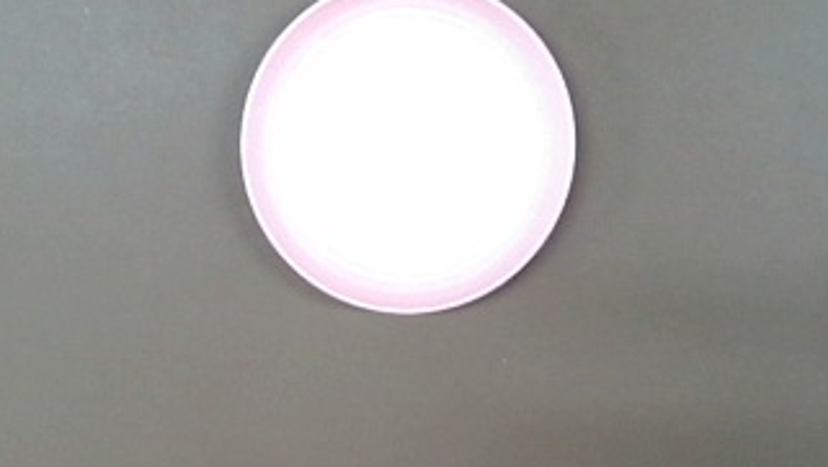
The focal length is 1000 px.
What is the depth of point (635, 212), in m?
0.62
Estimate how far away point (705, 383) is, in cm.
63.6
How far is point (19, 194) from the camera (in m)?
0.63
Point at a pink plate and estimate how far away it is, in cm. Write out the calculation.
Position in the image: (406, 117)
Opposite edges: (243, 144), (573, 144)
Size in pixels = 573 - 243 = 330 px
True size ≈ 19.6 cm
Depth = focal length · true size / size in pixels = 1000 · 19.6 / 330 = 59.4 cm
